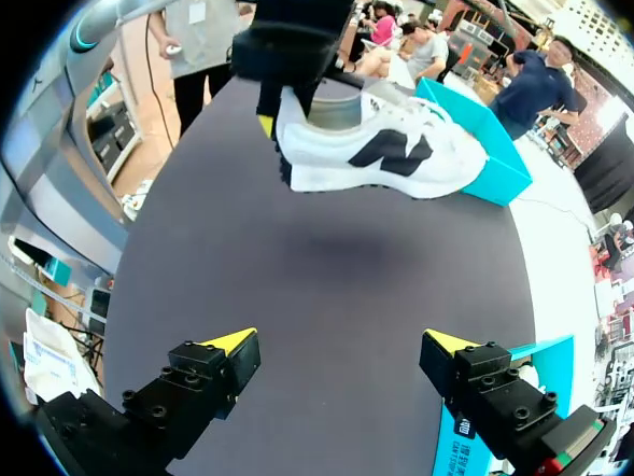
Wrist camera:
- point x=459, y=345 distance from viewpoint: 76mm
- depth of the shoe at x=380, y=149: 224mm
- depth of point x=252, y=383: 279mm
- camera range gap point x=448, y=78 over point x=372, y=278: 2794mm
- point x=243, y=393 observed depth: 270mm
